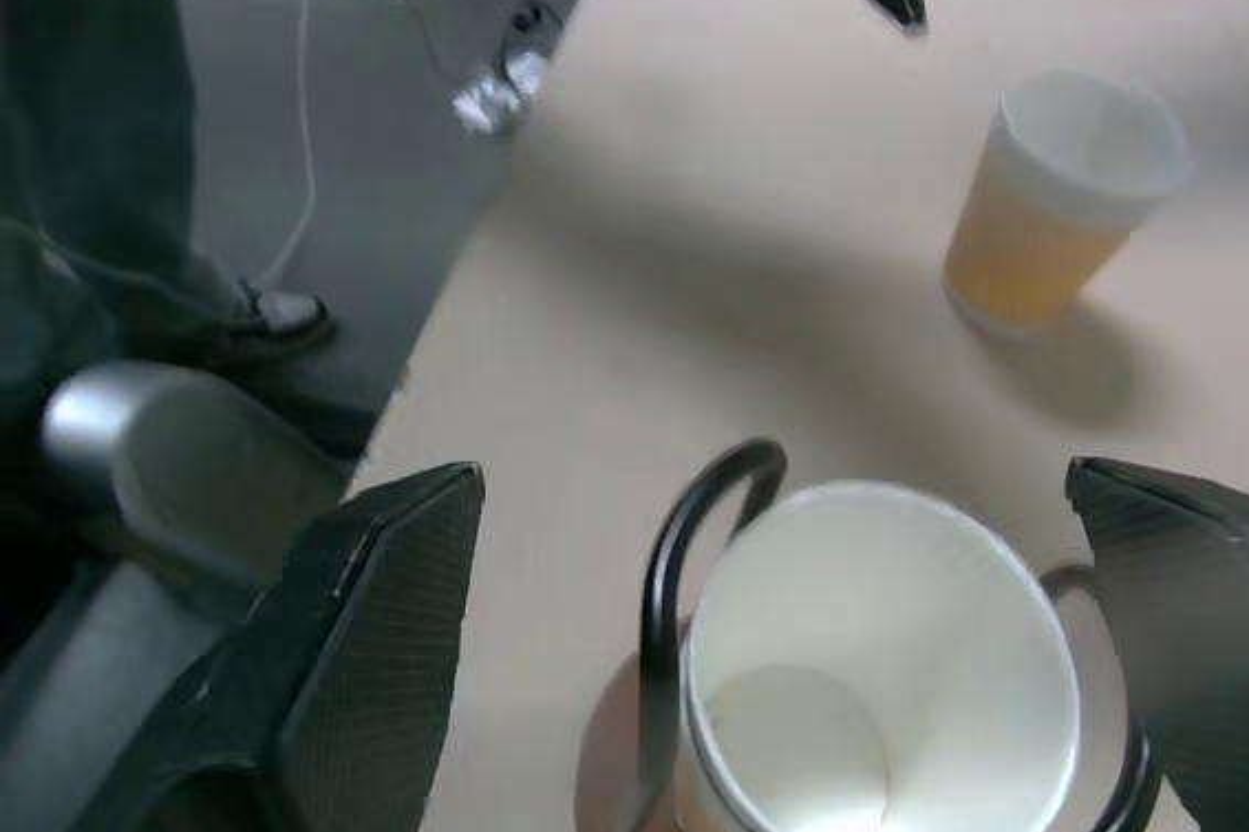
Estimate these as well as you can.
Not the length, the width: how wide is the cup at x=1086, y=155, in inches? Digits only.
2.5

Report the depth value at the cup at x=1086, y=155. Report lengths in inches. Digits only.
12.1

